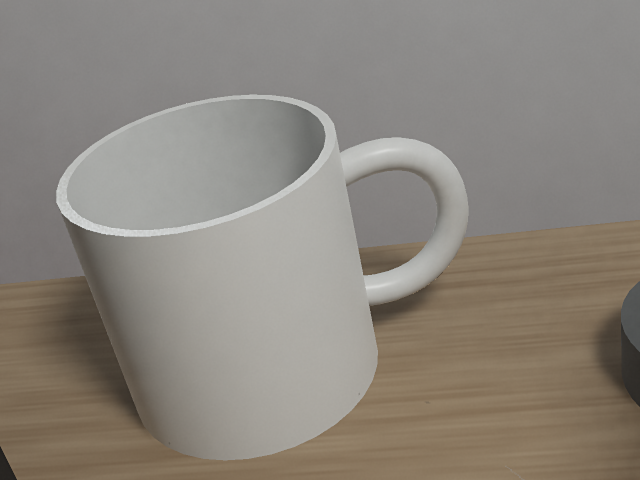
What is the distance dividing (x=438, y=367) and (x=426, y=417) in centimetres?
2.2

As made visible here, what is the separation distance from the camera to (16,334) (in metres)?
0.356

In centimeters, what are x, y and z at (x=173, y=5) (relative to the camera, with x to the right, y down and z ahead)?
(-9.7, -15.6, 62.5)

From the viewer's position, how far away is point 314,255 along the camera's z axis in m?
0.257

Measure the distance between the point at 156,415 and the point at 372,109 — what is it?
0.407m

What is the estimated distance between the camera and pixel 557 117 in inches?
25.35

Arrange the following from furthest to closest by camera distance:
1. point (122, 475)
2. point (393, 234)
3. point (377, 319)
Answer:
1. point (393, 234)
2. point (377, 319)
3. point (122, 475)

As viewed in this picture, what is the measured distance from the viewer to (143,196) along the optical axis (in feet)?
1.012

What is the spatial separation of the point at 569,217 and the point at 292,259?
0.475 metres

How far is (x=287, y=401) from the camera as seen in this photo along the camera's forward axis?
271mm

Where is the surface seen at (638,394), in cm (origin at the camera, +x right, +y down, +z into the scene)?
(9.0, 4.4, 26.6)

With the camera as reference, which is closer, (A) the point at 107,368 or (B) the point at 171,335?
(B) the point at 171,335

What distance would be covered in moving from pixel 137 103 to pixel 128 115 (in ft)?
0.041

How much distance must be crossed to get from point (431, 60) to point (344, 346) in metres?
0.389

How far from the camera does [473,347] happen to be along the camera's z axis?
303 millimetres

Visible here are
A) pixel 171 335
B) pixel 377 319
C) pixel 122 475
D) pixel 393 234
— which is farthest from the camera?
pixel 393 234

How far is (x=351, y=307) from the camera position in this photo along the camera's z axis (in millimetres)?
278

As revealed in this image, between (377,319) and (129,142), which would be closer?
(129,142)

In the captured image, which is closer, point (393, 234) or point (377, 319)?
point (377, 319)

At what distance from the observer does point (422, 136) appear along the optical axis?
0.661 meters

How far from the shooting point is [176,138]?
0.307 metres

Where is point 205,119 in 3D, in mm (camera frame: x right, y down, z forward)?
(-37, -39, 306)
